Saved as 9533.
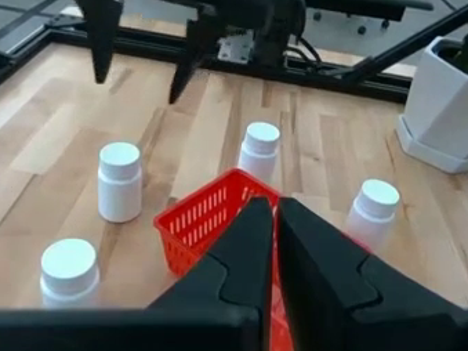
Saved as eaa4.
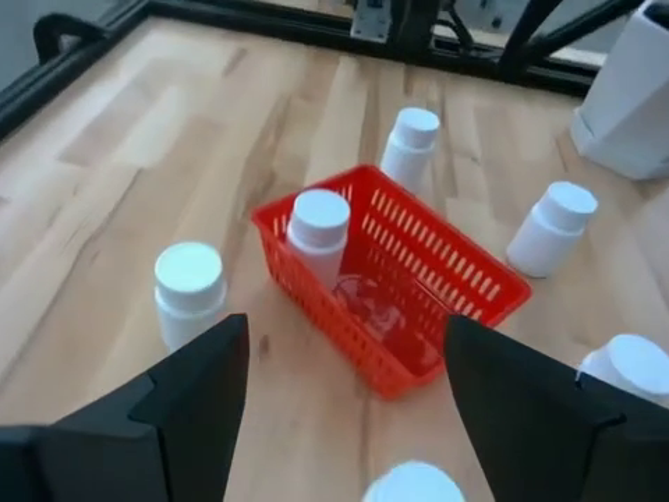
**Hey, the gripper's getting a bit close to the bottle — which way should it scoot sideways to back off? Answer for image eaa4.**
right

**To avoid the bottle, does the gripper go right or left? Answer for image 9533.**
right

